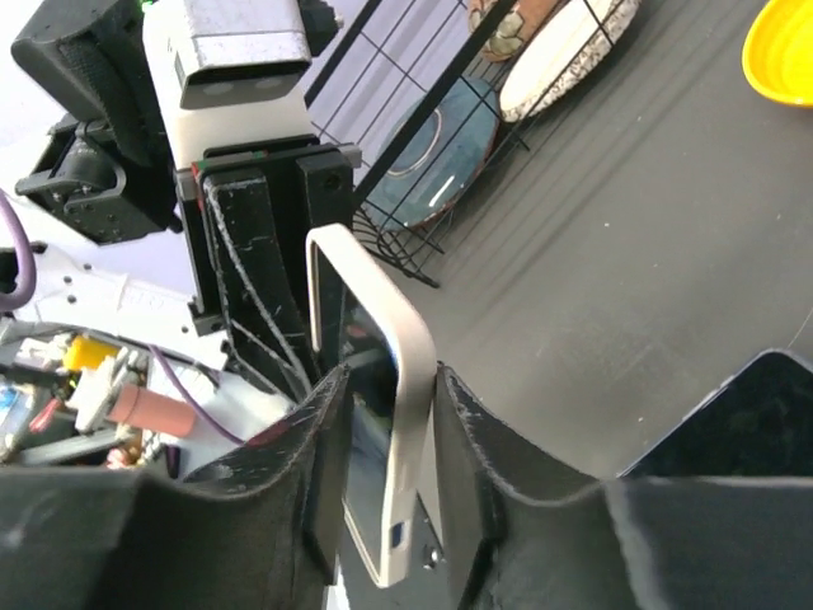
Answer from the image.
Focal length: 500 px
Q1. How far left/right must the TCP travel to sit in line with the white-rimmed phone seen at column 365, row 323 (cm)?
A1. Maybe 0.8 centimeters left.

